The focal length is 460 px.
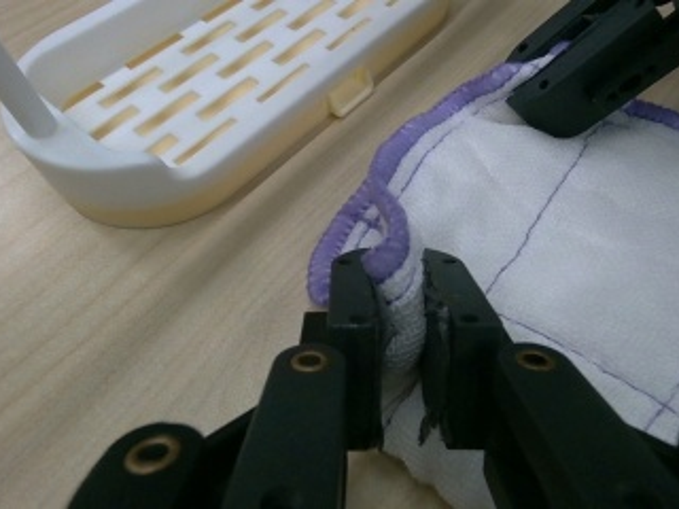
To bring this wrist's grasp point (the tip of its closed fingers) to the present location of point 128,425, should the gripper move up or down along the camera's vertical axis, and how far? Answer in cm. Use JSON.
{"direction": "down", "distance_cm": 3.1}

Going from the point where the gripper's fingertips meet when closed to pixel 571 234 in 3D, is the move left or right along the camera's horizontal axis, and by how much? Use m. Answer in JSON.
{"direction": "right", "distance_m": 0.038}

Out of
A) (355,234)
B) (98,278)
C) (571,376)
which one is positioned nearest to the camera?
(571,376)

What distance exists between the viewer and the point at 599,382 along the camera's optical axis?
8.5cm

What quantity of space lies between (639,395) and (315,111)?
0.112 m

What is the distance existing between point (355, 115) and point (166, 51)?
0.210 feet

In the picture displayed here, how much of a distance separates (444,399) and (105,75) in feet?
0.454

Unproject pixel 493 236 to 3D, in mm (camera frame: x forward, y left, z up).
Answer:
(102, -34, 4)

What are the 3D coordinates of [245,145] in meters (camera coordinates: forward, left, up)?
(0.128, 0.026, 0.030)

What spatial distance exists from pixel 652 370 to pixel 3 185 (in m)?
0.175

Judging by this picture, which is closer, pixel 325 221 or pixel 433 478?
pixel 433 478

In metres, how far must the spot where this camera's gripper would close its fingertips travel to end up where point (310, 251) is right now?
0.026

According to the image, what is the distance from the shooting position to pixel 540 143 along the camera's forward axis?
11.8cm

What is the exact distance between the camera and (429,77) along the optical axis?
15.9 centimetres

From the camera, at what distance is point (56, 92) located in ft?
0.441

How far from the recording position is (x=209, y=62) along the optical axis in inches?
5.76

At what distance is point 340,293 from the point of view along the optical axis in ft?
0.260

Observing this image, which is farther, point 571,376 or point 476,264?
point 476,264

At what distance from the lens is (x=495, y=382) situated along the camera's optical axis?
0.064 m

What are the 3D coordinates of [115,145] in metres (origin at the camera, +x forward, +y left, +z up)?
(0.128, 0.061, 0.030)

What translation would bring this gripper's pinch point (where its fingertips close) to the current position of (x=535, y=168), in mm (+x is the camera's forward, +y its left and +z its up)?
(1, -35, 29)

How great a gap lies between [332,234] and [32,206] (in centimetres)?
9.3

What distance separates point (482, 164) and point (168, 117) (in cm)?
8.9

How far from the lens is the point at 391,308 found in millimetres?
85

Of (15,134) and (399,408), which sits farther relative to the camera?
(15,134)

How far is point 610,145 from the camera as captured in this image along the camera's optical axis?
11.9 cm

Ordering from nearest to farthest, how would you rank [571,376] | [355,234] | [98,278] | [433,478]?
[571,376] → [433,478] → [355,234] → [98,278]
